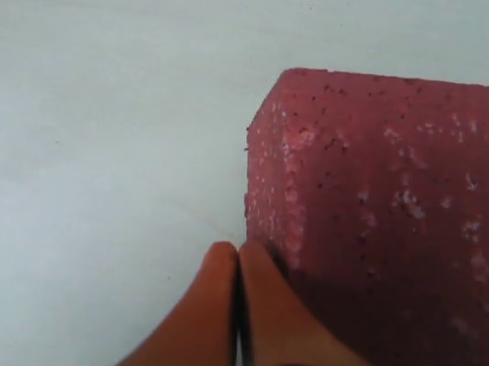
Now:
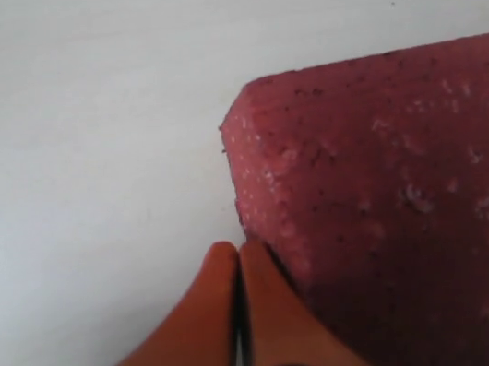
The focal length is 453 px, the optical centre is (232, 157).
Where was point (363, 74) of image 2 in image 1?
moved
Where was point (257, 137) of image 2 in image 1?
moved
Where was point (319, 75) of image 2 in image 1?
moved
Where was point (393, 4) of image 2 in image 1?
out of view
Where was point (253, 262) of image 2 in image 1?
on the gripper
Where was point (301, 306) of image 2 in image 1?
on the gripper
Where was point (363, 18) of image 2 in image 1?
out of view
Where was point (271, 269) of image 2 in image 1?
on the gripper
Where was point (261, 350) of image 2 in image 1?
on the gripper
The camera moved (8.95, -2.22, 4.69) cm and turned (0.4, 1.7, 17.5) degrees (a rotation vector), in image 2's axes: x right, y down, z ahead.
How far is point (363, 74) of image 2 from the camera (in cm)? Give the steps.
In image 1: it moved, so can't triangulate
Depth by eye ≈ 10.9 cm
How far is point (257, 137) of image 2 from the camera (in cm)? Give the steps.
In image 1: it moved, so can't triangulate
Depth by eye ≈ 10.7 cm
